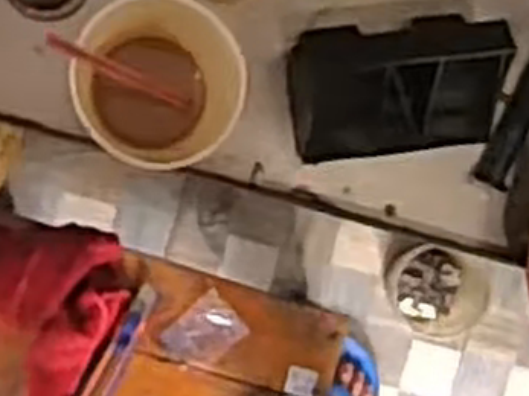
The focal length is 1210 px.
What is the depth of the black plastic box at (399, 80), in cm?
57.8
